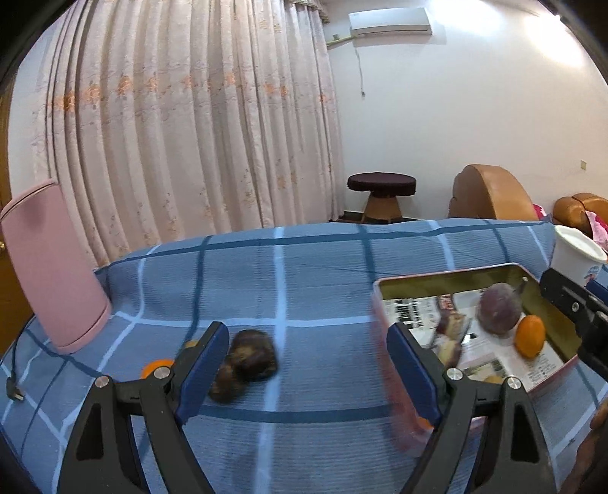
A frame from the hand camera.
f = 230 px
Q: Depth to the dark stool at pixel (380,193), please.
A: 187.4cm
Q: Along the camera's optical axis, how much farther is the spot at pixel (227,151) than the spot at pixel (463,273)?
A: 91.5cm
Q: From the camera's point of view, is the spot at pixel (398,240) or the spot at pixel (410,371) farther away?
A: The spot at pixel (398,240)
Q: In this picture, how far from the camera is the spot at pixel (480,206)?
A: 100.7cm
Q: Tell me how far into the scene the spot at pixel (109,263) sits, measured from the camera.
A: 68.3cm
